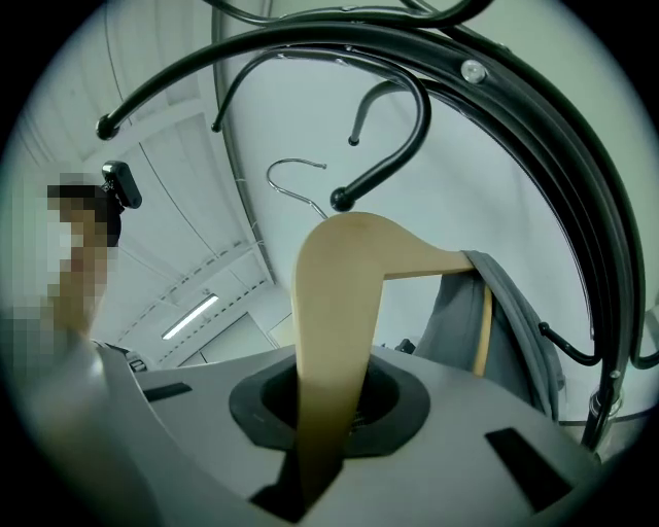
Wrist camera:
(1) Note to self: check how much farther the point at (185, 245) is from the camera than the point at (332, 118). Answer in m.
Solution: Roughly 1.09m
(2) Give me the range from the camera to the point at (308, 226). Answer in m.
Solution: Roughly 0.92m
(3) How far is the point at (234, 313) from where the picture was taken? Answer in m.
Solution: Roughly 3.47m
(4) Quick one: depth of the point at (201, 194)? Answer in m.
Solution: Roughly 1.22m
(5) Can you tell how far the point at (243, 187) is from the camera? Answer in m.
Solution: Roughly 1.42m
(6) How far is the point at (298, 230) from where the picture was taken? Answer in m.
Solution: Roughly 1.06m
